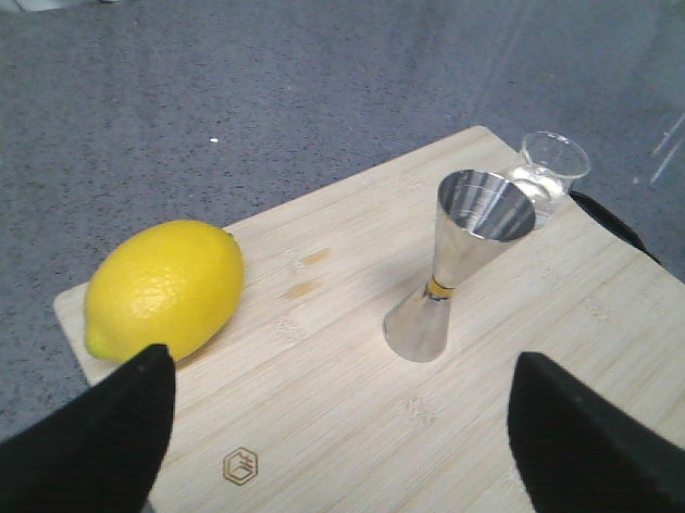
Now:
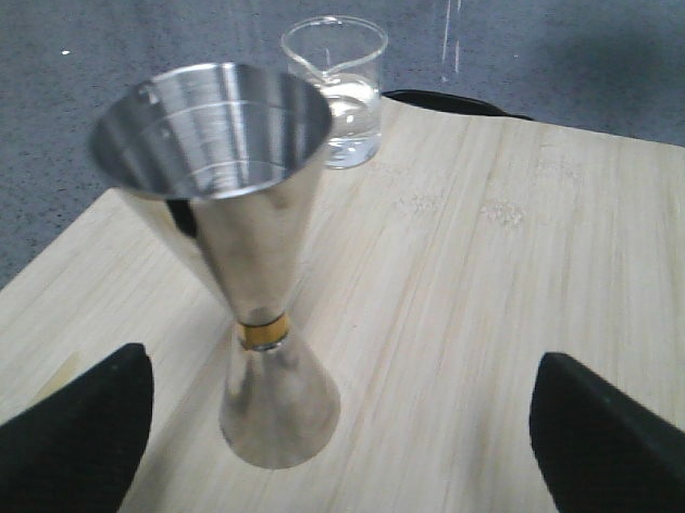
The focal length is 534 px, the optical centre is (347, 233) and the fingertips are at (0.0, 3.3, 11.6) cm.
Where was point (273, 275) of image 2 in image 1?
[467, 270]
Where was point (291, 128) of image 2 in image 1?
[515, 220]
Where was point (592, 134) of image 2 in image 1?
out of view
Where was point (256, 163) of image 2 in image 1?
[489, 222]
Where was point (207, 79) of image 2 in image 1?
[496, 181]
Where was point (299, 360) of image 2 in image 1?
[442, 314]
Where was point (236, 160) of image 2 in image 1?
[482, 215]
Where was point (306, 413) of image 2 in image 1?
[430, 341]
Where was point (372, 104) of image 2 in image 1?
[555, 200]
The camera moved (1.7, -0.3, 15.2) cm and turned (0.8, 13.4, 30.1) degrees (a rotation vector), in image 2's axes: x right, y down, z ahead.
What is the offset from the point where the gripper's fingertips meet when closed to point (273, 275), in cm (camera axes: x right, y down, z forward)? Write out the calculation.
Same point in image 1: (467, 270)
Lens distortion: small
With the camera's turn undone = (467, 270) rotated by (-0.8, -13.4, -30.1) degrees = (350, 244)
Shift in x = 350 − 273 = 77 px
Pixels from centre = 350 − 347 = 3 px
Depth = (focal length × move right − pixels from centre × move ahead) / shift = (534 × 1.7 − 3 × 15.2) / 77 = (907.8 − 45.6) / 77 = 862.2 / 77 = 11.2 cm
Right of the camera = (x − centre x) × depth / focal length = (273 − 347) × 11.2 / 534 = -1.6 cm
Down from the camera = (y − centre y) × depth / focal length = (275 − 233) × 11.2 / 534 = 0.9 cm
Offset = (right, down, depth) − fingertips = (-1.6, 0.9, 11.2) − (0.0, 3.3, 11.6) = (-1.6, -2.4, -0.4) cm
Between the fingers? no
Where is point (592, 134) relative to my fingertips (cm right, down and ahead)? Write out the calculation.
Same point in image 1: out of view, so can't triangulate
Estimated depth ≈ 29.8 cm
Right of the camera ≈ 13.5 cm
Down from the camera ≈ -5.5 cm
Offset = (right, down, depth) − fingertips = (13.5, -5.5, 29.8) − (0.0, 3.3, 11.6) = (13.5, -8.8, 18.2) cm
Between the fingers? no
